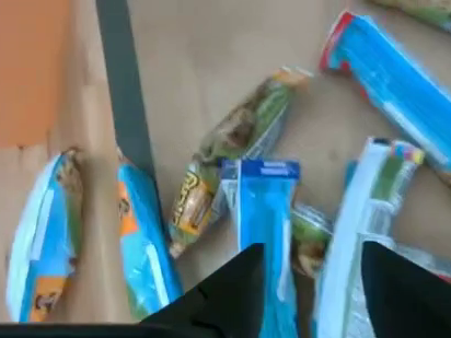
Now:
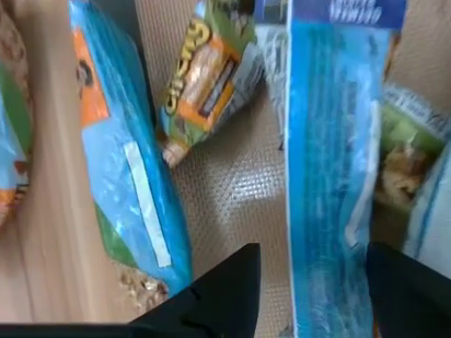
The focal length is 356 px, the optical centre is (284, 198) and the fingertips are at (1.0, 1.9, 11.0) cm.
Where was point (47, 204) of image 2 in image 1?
[87, 286]
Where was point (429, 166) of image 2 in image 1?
[324, 252]
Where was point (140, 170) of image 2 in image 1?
[156, 261]
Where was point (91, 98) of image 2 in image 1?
[127, 220]
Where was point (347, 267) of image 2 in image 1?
[279, 315]
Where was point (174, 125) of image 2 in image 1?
[177, 233]
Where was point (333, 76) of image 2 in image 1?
[262, 206]
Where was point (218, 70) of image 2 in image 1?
[203, 200]
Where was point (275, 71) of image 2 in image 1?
[232, 205]
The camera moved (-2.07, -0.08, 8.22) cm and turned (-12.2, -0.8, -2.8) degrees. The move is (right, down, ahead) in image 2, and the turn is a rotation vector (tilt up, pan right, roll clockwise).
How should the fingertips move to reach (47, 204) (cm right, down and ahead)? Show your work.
In image 1: (87, 286)
Lens distortion: small
Without the rotation = (87, 286) rotated by (12.2, 0.8, 2.8) degrees = (96, 199)
Parallax in x = 96 - 47 = 49 px
Pixels from centre = 96 - 284 = -188 px
Depth = (focal length * move right - pixels from centre * move ahead) / parallax = (356 * (-2.07) - (-188) * 8.22) / 49 = (-736.92 - (-1545.36)) / 49 = 808.44 / 49 = 16.5 cm
Right of the camera = (x - centre x) * depth / focal length = (47 - 284) * 16.5 / 356 = -11.0 cm
Down from the camera = (y - centre y) * depth / focal length = (204 - 198) * 16.5 / 356 = 0.3 cm
Offset = (right, down, depth) - fingertips = (-11.0, 0.3, 16.5) - (1.0, 1.9, 11.0) = (-12.0, -1.6, 5.5) cm
Between the fingers? no
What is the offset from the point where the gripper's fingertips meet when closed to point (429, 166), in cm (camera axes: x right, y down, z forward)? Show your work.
In image 1: (324, 252)
Lens distortion: small
Without the rotation = (324, 252) rotated by (12.2, 0.8, 2.8) degrees = (328, 178)
Parallax in x = 328 - 429 = -101 px
Pixels from centre = 328 - 284 = 44 px
Depth = (focal length * move right - pixels from centre * move ahead) / parallax = (356 * (-2.07) - 44 * 8.22) / (-101) = (-736.92 - 361.68) / (-101) = -1098.6 / (-101) = 10.9 cm
Right of the camera = (x - centre x) * depth / focal length = (429 - 284) * 10.9 / 356 = 4.4 cm
Down from the camera = (y - centre y) * depth / focal length = (166 - 198) * 10.9 / 356 = -1.0 cm
Offset = (right, down, depth) - fingertips = (4.4, -1.0, 10.9) - (1.0, 1.9, 11.0) = (3.4, -2.9, -0.1) cm
Between the fingers? no
